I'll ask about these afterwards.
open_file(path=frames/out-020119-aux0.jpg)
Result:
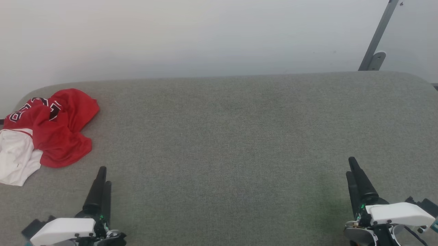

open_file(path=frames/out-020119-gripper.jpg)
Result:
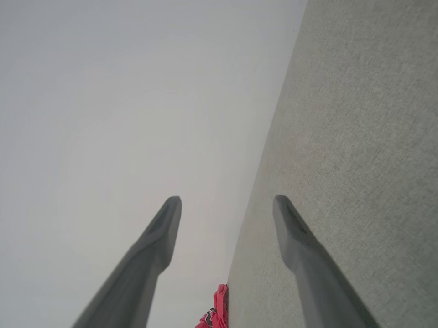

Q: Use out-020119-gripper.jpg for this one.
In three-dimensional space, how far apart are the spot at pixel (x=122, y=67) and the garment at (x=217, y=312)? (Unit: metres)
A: about 0.661 metres
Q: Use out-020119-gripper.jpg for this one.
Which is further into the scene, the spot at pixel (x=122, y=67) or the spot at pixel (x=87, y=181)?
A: the spot at pixel (x=87, y=181)
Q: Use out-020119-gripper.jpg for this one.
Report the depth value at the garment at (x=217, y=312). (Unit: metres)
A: about 0.599 metres
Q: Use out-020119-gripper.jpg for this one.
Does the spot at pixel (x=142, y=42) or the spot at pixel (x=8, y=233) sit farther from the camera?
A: the spot at pixel (x=8, y=233)
